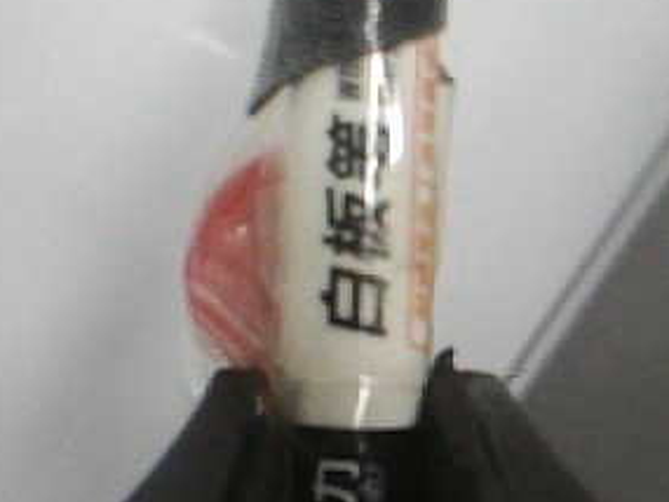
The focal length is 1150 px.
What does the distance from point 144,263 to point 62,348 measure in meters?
0.029

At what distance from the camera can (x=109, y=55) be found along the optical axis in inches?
10.21

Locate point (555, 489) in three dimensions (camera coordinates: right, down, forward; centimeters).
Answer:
(1.9, 2.0, 10.0)

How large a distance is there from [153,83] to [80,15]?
0.026 metres

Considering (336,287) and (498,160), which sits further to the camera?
(498,160)

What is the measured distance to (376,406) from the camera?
0.119 meters

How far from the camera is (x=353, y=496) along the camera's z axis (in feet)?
0.388

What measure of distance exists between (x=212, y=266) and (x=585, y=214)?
291 mm

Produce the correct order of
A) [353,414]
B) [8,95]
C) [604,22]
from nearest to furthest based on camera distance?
[353,414] → [8,95] → [604,22]

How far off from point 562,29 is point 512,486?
0.271 meters

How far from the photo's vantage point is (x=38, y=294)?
281 millimetres

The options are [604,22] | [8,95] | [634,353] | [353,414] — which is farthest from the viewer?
[634,353]

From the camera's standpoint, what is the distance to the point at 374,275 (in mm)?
119

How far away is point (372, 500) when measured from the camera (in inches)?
4.67

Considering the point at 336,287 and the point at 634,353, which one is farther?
the point at 634,353

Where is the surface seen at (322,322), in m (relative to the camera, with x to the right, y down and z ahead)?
(-0.001, 0.007, 0.119)

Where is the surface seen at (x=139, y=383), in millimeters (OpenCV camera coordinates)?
(-53, 36, 316)

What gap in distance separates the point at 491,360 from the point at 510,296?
27mm

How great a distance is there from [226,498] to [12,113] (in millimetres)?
176

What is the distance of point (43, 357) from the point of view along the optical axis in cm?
29.2

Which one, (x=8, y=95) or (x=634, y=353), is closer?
(x=8, y=95)

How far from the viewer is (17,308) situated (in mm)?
279

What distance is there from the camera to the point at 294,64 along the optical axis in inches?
4.74
